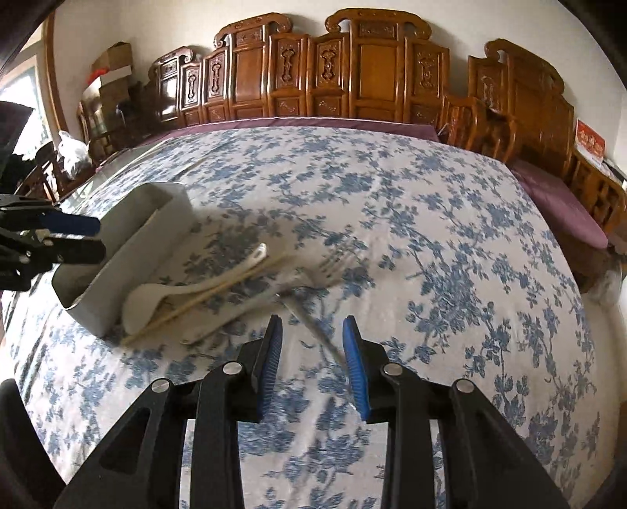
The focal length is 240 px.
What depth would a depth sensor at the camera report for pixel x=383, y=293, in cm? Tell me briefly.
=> Roughly 20.3 cm from the viewpoint.
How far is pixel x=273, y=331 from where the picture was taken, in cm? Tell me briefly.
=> It's about 10.7 cm away.
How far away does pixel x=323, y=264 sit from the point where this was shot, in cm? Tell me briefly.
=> Maybe 23.1 cm.
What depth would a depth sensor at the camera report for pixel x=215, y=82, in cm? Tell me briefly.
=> About 108.8 cm from the camera.
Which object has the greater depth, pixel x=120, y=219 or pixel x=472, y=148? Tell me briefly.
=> That would be pixel x=472, y=148.
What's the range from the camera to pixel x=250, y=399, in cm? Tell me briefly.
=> Approximately 6.7 cm.
